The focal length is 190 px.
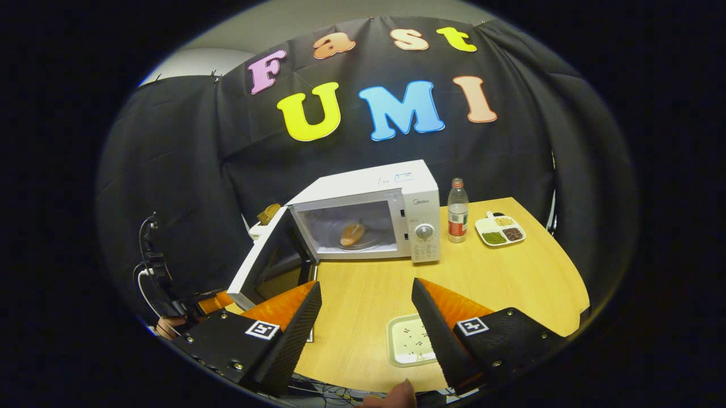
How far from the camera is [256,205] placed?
901 mm

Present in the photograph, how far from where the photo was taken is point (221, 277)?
791mm

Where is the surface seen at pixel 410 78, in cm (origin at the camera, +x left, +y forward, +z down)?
(-21.1, 60.2, -66.9)

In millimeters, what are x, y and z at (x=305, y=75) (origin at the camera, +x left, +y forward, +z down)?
(297, 647, -765)

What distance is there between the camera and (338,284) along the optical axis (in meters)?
0.458

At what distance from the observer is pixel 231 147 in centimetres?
80.1

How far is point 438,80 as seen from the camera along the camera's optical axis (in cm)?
57.9

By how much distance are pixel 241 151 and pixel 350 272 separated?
93.2cm

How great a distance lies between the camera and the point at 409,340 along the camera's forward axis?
261 mm

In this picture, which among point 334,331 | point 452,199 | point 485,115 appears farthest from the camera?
point 485,115

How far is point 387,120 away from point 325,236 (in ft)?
1.973

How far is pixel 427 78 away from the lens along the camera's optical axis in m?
0.586

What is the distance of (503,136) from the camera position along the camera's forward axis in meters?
0.604

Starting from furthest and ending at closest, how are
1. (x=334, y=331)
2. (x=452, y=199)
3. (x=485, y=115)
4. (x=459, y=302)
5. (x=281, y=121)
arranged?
1. (x=281, y=121)
2. (x=485, y=115)
3. (x=452, y=199)
4. (x=334, y=331)
5. (x=459, y=302)

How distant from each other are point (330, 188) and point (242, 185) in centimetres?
67.8

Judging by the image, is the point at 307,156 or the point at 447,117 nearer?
the point at 447,117

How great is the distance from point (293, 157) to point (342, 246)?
23.03 inches

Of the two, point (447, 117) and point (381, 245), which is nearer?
point (381, 245)

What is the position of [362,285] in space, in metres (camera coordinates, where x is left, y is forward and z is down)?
(0.003, 0.439, 0.230)

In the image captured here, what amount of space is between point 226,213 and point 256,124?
23.36 inches

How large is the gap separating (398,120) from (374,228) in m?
0.533

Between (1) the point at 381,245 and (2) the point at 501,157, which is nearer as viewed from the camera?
(1) the point at 381,245

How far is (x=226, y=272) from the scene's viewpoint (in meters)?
0.811
